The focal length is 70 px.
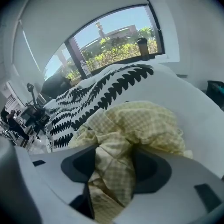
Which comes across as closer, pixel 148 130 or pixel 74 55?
pixel 148 130

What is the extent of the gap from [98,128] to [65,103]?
375 mm

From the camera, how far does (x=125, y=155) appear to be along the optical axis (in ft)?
0.268

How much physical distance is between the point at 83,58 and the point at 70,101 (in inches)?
25.78

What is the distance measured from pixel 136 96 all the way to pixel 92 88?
0.178m

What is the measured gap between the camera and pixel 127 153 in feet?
0.275

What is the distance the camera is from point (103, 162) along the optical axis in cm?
7.5

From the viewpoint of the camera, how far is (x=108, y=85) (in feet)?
0.569

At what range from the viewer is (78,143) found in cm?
10.5

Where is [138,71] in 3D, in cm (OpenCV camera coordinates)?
(6.3, -9.7, 13.7)

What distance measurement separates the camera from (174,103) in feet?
0.292

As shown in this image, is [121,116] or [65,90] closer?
[121,116]

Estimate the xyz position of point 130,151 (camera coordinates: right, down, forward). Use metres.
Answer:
(0.026, 0.057, 0.085)

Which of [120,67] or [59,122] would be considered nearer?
[120,67]

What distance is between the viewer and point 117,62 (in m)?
0.600

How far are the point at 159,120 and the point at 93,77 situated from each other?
0.457 meters

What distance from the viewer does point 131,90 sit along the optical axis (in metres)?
0.132
